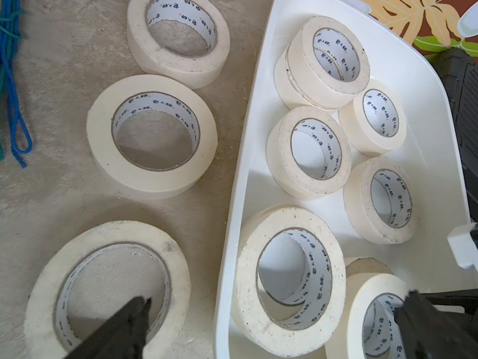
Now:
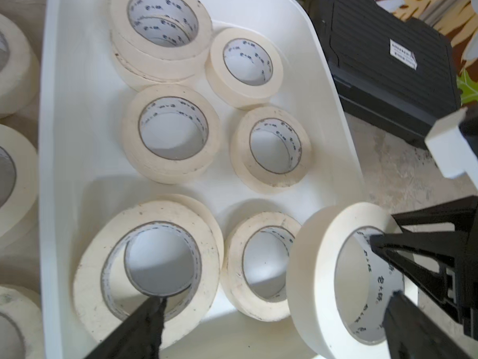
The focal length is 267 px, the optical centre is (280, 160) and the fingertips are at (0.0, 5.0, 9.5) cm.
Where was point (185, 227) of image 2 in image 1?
[325, 245]
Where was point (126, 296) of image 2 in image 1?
[259, 289]
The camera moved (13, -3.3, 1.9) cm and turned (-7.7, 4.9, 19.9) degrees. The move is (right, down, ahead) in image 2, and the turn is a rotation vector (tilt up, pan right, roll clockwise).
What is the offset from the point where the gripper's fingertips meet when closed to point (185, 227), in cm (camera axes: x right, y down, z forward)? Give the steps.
In image 1: (325, 245)
Lens distortion: small
Corrected for the turn = (325, 245) rotated by (7.7, -4.9, -19.9) degrees = (320, 191)
Shift in x = 320 - 185 = 135 px
Pixels from centre = 320 - 280 = 40 px
Depth = (focal length × move right - pixels from centre × move ahead) / shift = (267 × 13 - 40 × 1.9) / 135 = (3471 - 76) / 135 = 3395 / 135 = 25.1 cm
Right of the camera ≈ -8.9 cm
Down from the camera ≈ 5.9 cm
Offset = (right, down, depth) - fingertips = (-8.9, 5.9, 25.1) - (0.0, 5.0, 9.5) = (-8.9, 0.9, 15.6) cm
If I closed now, would that point be between the fingertips? no
